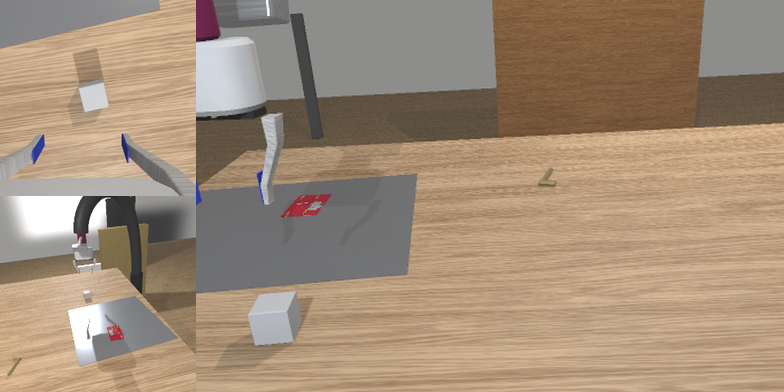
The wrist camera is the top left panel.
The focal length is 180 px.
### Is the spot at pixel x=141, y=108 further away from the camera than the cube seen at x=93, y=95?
Yes.

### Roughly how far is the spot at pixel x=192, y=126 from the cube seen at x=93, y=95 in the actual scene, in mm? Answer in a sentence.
The distance separating the spot at pixel x=192, y=126 and the cube seen at x=93, y=95 is roughly 185 millimetres.

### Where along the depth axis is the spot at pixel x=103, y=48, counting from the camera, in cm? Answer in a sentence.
Relative to the camera, the spot at pixel x=103, y=48 sits at a depth of 28.1 centimetres.

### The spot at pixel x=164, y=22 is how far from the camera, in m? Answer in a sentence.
The distance between the lens and the spot at pixel x=164, y=22 is 0.275 metres.

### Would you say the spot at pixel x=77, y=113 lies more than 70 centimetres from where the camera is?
No.

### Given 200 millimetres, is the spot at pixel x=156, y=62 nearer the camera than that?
No.

